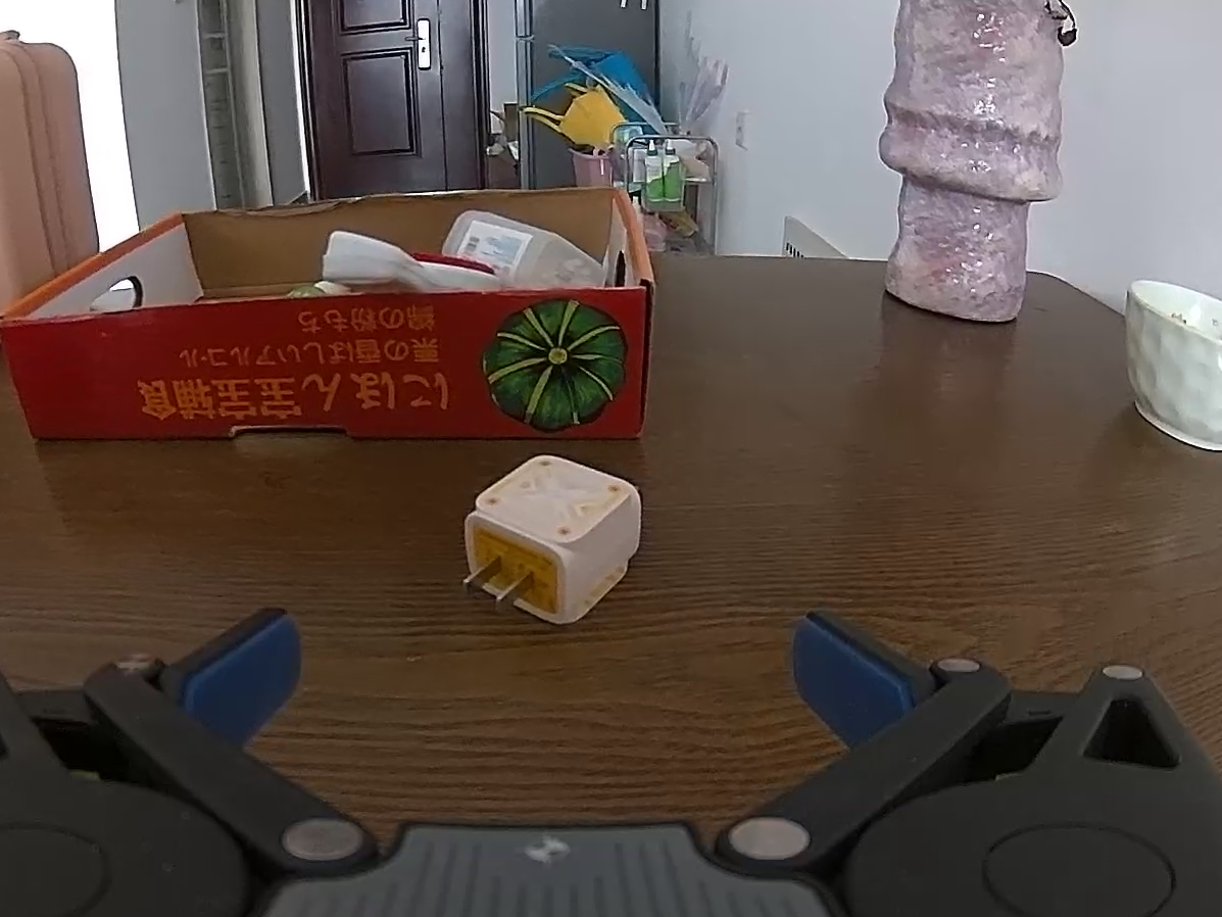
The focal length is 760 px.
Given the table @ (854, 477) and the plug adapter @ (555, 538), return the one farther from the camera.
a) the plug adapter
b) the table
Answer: b)
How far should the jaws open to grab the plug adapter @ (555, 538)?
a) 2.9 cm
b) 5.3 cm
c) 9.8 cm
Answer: b)
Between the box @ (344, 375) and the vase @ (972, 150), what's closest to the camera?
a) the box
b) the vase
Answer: a)
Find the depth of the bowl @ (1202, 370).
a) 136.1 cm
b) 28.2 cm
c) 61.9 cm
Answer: b)
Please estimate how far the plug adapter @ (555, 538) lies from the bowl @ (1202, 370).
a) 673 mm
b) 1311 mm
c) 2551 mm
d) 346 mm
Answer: d)
